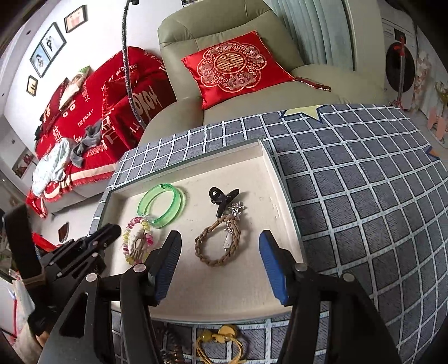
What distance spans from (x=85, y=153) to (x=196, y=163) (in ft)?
3.775

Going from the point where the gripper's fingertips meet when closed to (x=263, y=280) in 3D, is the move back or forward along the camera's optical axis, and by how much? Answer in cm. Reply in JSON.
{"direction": "forward", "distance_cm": 2.3}

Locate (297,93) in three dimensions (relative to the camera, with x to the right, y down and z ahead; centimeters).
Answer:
(26.7, -33.3, 47.7)

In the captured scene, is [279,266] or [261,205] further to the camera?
[261,205]

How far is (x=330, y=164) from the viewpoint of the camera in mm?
202

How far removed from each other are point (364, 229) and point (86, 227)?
5.914 ft

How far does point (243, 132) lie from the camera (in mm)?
303

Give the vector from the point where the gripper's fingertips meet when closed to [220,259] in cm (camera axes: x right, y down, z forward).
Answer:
(0.0, 3.6, 4.6)

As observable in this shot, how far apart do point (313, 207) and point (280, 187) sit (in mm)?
50

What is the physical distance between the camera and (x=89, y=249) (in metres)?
0.145

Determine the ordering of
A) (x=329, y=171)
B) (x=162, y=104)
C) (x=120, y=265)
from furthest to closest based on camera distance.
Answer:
(x=162, y=104) → (x=120, y=265) → (x=329, y=171)

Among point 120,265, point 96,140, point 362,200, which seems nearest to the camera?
point 362,200

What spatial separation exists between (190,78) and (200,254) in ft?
2.957

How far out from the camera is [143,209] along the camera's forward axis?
0.846ft

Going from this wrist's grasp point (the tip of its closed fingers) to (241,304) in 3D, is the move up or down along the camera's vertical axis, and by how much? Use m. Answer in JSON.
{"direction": "down", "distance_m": 0.077}

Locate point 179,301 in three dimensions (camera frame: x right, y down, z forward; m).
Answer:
(-0.046, 0.126, 0.164)

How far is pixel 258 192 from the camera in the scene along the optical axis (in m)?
0.215

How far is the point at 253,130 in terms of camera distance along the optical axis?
0.294 m

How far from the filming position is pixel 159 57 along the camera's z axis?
42.08 inches

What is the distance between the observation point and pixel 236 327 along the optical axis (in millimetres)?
132

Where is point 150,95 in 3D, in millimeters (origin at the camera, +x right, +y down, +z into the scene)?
(-437, -605, 912)

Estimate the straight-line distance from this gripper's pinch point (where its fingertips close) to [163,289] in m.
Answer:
0.064

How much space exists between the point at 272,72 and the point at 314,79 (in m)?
0.180

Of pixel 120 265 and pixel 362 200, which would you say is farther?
pixel 120 265

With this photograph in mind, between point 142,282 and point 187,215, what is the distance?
16.2cm

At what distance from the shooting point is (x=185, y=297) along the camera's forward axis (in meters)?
0.164
